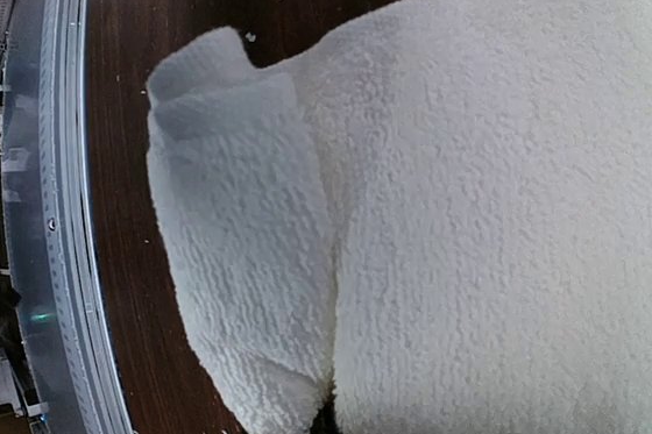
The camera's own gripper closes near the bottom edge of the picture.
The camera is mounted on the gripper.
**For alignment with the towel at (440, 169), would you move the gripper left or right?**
Right.

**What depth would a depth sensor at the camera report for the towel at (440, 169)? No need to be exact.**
0.07 m.

